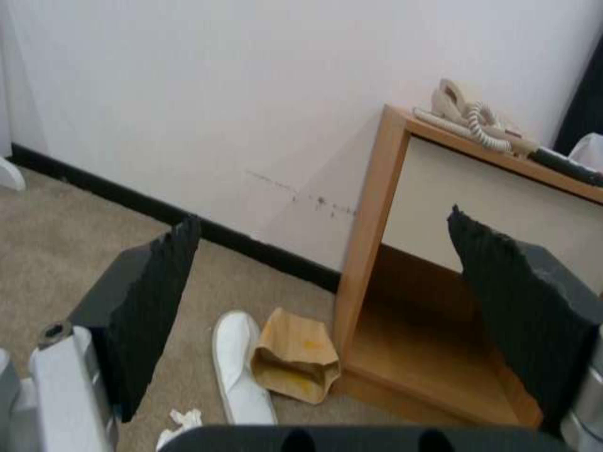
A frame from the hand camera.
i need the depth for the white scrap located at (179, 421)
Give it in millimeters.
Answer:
Roughly 502 mm.
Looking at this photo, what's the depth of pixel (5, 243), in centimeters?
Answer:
Roughly 70.3 cm.
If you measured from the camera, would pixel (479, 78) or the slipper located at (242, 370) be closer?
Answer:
The slipper located at (242, 370).
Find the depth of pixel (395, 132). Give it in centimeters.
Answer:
Roughly 55.6 cm.
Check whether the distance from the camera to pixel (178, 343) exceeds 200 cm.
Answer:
No.
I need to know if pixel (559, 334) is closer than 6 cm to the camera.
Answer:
No.
